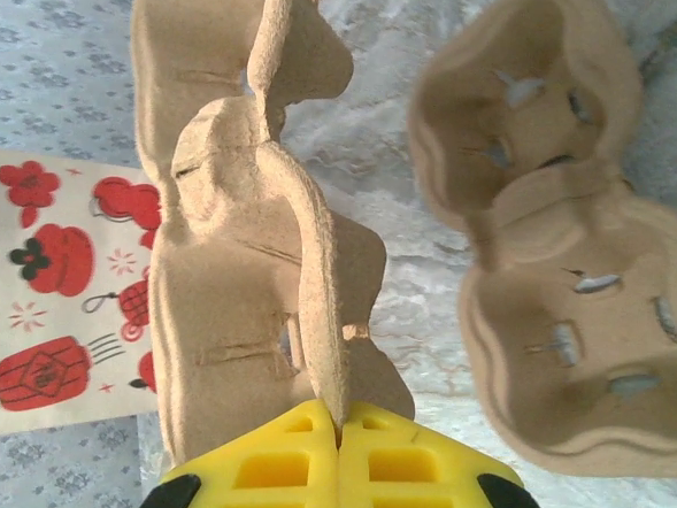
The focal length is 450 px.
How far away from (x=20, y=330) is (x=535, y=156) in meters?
0.35

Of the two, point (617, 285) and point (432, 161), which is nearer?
point (617, 285)

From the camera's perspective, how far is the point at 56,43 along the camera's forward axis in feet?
1.97

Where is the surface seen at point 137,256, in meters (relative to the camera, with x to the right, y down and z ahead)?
(-0.170, 0.002, 0.376)

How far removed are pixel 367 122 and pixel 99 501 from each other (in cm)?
78.0

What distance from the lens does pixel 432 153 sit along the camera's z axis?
243 millimetres

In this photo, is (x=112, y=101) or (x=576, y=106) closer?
(x=576, y=106)

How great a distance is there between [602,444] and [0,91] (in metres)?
0.83

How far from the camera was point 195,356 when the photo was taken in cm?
15.2

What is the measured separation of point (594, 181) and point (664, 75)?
6.8 centimetres

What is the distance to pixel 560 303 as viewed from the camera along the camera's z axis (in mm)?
223

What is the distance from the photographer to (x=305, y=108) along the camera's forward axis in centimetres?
41.6

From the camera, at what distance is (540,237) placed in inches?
7.46

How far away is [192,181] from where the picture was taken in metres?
0.13

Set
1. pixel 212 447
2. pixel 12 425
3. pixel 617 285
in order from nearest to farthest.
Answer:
pixel 212 447
pixel 617 285
pixel 12 425

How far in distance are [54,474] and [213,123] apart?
84.3 cm

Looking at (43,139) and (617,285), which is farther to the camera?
(43,139)

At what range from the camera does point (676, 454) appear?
15.3 centimetres

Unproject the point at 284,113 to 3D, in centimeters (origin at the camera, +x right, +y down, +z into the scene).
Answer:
(-1.4, -3.6, 11.5)

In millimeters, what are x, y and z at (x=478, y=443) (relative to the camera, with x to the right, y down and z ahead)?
(82, 111, 262)

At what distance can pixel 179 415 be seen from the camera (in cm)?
14.6

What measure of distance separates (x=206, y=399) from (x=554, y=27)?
0.715ft

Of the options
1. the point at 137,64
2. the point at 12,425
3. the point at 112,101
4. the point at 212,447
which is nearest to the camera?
the point at 212,447
